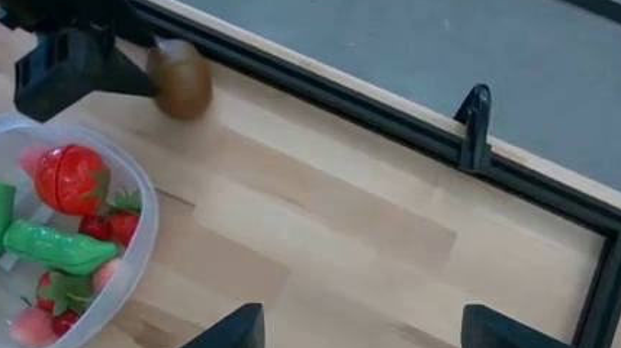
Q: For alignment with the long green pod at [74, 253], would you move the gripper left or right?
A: Left
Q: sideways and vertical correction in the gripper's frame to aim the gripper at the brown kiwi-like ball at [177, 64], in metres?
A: 0.132 metres left, 0.059 metres up
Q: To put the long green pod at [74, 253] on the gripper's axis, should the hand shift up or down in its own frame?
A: Down
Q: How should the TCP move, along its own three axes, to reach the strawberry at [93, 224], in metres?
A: 0.194 metres left, 0.055 metres down, 0.247 metres forward
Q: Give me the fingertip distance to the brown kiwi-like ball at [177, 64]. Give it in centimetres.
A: About 33.1 centimetres
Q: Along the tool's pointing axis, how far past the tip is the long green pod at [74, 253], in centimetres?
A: About 21.8 centimetres
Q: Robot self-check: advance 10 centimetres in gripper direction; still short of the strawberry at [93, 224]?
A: Yes
